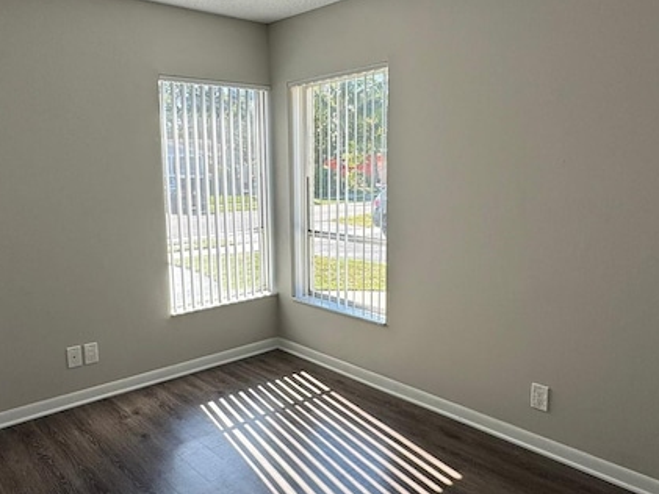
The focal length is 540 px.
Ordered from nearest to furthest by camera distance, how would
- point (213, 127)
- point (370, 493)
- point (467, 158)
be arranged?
point (370, 493) → point (467, 158) → point (213, 127)

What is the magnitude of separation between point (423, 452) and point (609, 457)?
840mm

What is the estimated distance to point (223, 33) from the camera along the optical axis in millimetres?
3782

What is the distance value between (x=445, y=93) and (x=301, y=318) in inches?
78.5

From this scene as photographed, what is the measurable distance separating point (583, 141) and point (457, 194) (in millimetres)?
691

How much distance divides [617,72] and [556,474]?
183 cm

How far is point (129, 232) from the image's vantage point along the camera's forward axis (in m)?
3.42

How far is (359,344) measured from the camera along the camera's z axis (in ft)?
12.2

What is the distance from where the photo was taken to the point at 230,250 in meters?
4.01

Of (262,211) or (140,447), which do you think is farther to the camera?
(262,211)

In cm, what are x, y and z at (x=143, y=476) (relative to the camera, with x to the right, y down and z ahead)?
(-90, 111, 253)

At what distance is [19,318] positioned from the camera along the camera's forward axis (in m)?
2.99

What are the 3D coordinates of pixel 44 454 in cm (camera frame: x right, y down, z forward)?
(-149, 109, 271)

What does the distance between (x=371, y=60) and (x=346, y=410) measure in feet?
7.03

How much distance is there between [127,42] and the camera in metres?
3.31

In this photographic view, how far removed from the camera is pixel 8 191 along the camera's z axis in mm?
2892

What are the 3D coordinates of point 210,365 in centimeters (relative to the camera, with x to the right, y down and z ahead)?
(-89, 88, 394)

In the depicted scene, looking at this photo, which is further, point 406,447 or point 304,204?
point 304,204

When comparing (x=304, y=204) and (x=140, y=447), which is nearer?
(x=140, y=447)

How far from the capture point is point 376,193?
348 cm

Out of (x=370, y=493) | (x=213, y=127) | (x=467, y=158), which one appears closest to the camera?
(x=370, y=493)

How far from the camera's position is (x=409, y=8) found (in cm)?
313

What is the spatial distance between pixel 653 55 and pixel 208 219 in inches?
107
